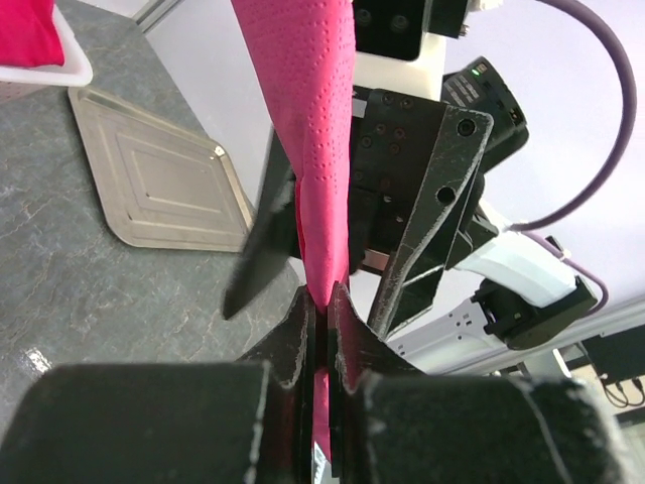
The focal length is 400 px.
I need the actual distance from the spot at pixel 392,71 to the paper napkin @ 307,121, not the on-screen one.
131 millimetres
Between the spot at pixel 631,325 and the spot at pixel 3,274, how far is it?
1019 millimetres
Estimate depth: the paper napkin @ 307,121.
98 millimetres
how far away is the spot at pixel 94,142 from the camera in this shot
526 millimetres
